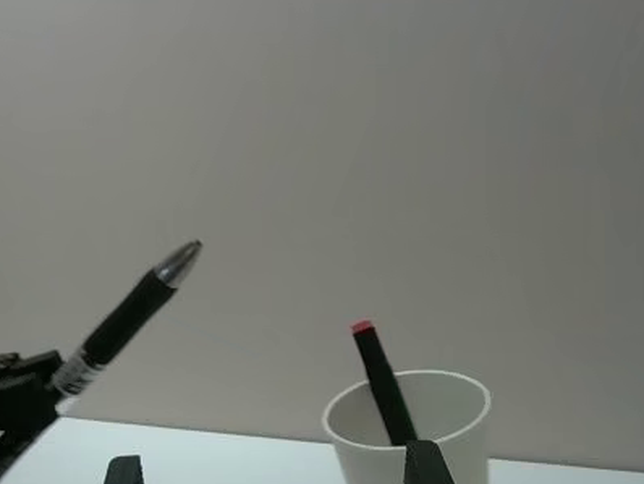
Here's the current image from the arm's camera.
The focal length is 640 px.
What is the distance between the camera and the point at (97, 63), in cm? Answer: 54.3 centimetres.
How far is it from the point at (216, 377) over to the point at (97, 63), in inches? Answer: 11.8 inches.
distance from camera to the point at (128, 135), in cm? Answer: 55.1 centimetres.
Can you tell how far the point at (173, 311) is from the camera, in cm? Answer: 58.5 centimetres.
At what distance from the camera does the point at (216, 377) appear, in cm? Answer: 58.5 centimetres.
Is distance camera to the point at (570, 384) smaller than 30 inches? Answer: Yes.
